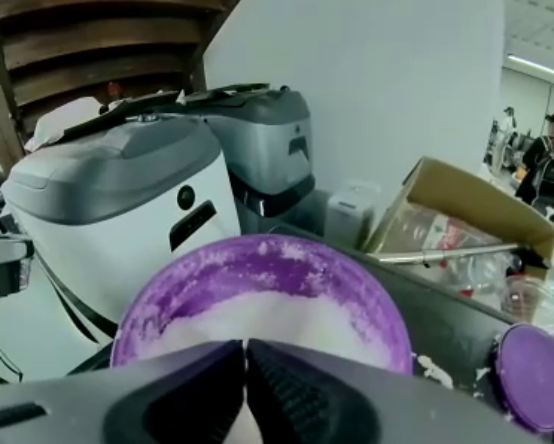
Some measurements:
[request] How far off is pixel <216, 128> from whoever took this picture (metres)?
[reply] 0.880 m
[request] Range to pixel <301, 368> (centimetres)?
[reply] 7.6 cm
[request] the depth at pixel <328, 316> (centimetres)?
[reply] 17.7 cm
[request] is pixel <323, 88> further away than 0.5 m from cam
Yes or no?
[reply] Yes
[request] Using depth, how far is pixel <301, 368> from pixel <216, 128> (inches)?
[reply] 37.6 in
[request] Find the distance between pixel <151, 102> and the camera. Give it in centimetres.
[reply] 37.9 cm
